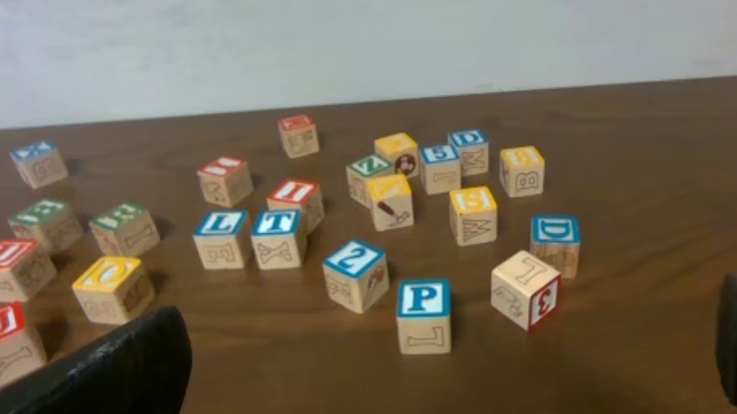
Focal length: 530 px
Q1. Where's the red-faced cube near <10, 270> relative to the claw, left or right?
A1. Left

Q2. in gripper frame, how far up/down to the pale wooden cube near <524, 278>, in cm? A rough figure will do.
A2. Down: 12 centimetres

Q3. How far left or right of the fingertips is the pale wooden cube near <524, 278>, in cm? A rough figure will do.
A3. Right: 4 centimetres

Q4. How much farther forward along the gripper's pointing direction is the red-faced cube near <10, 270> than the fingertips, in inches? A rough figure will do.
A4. 8 inches

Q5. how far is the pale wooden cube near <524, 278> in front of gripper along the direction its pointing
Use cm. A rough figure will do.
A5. 18 centimetres

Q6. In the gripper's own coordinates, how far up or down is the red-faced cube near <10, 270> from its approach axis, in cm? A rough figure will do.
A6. Down: 13 centimetres

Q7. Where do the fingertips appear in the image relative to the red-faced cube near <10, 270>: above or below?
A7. Below

